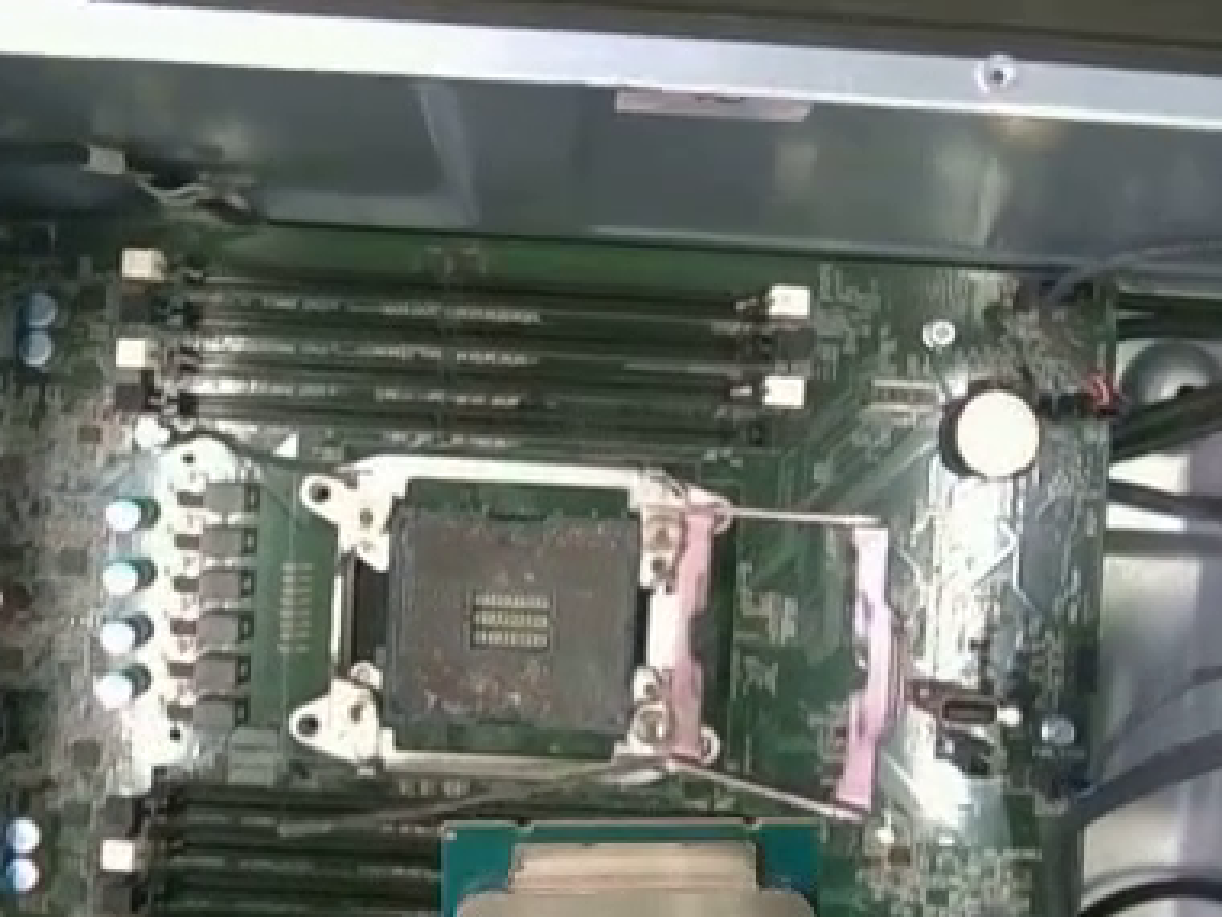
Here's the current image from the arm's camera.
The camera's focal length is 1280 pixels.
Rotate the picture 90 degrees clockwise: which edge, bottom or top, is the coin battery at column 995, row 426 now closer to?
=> Bottom.
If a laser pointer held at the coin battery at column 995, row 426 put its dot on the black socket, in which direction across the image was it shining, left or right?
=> Left.
